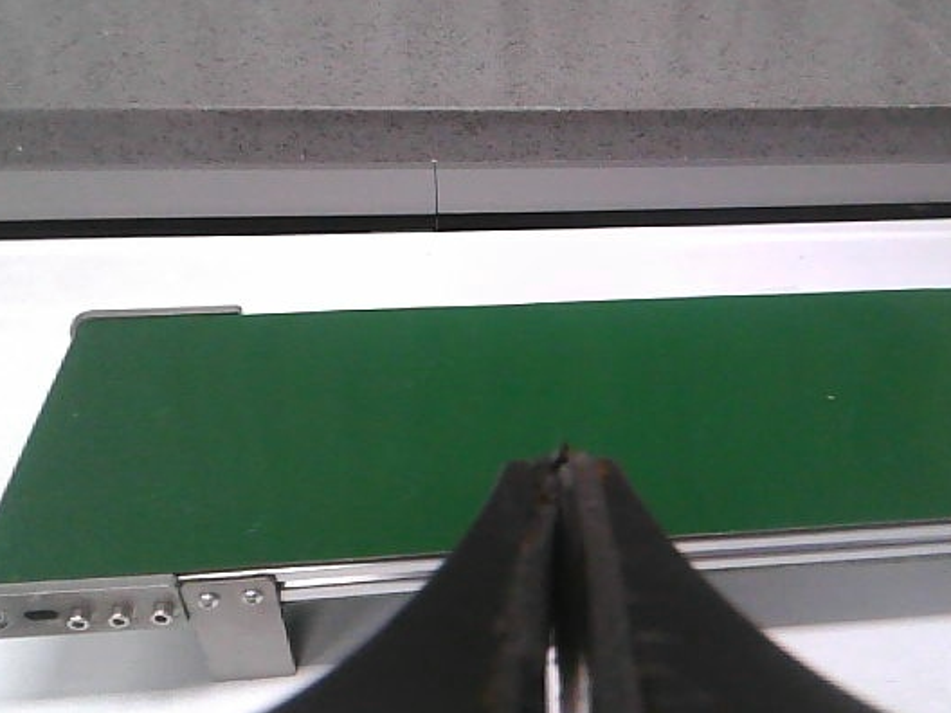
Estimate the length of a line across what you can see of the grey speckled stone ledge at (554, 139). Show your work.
Physical size: about 3.5 cm
Opposite edges: (554, 111), (554, 161)
Size in the image = 161 - 111 = 50 px
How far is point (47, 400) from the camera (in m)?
0.39
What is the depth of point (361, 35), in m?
0.63
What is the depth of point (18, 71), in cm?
56.1
